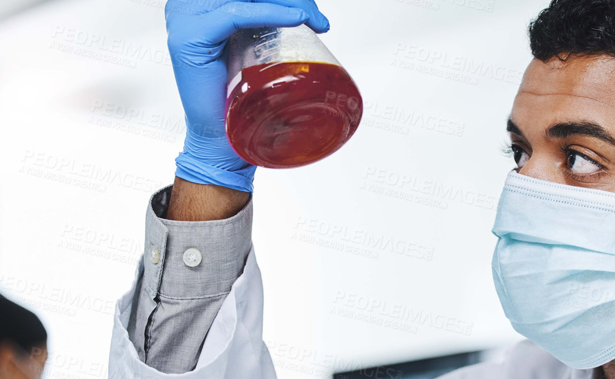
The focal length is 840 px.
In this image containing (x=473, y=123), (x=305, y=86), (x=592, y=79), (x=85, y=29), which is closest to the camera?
(x=305, y=86)

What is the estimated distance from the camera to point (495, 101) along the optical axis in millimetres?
3399

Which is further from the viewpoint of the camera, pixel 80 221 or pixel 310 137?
pixel 80 221

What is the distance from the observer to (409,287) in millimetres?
3422

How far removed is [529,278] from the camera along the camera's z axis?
1208 mm

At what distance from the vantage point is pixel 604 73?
1.23 meters

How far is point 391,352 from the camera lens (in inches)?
140

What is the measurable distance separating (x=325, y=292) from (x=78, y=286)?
1296mm

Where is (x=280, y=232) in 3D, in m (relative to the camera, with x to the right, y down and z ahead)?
(-0.12, 0.20, 3.80)

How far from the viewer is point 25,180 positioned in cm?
425

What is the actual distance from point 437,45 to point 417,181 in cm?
57

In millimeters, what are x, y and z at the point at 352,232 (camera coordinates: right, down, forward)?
(196, 185, 3641)

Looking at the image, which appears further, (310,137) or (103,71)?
(103,71)

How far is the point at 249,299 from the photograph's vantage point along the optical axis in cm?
109

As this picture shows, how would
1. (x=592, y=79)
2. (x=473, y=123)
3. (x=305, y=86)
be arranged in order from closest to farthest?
(x=305, y=86)
(x=592, y=79)
(x=473, y=123)

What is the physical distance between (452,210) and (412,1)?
2.75ft

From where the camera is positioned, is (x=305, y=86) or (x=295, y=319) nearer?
(x=305, y=86)

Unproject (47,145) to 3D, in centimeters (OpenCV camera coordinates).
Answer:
(-132, -22, 444)

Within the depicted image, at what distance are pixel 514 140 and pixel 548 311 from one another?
0.29 meters

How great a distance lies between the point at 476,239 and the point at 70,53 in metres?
2.14

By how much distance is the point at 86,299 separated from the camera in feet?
13.7

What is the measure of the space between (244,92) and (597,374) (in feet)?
2.51

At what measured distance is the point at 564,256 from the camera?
119 cm
